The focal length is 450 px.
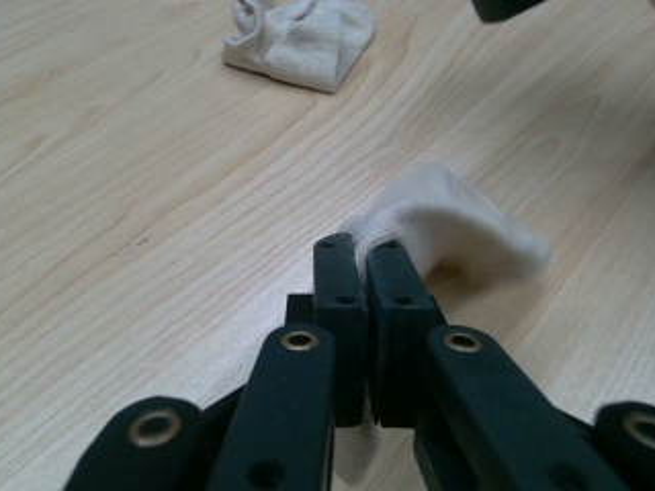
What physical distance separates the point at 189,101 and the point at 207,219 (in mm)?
101

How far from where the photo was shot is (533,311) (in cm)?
18.0

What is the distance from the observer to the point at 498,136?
0.242 meters

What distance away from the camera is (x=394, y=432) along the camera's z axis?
151mm

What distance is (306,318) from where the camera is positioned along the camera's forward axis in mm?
87

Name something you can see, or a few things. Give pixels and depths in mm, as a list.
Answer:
- beige sock (449, 219): 153 mm

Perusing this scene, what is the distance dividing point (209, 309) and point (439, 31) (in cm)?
24.9

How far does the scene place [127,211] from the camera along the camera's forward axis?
0.220m

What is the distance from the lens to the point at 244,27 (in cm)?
27.3

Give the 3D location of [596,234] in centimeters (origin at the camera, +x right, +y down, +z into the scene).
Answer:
(12.0, -0.5, 20.2)

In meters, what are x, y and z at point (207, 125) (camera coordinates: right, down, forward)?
(-0.070, -0.070, 0.258)

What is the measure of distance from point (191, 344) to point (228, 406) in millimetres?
116

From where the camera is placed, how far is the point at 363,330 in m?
0.079

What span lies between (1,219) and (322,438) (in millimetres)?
238

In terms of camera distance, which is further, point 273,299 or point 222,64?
point 222,64

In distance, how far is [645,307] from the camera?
0.180 m

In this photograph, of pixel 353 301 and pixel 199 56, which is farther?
pixel 199 56

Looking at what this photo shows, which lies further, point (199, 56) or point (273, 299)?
point (199, 56)
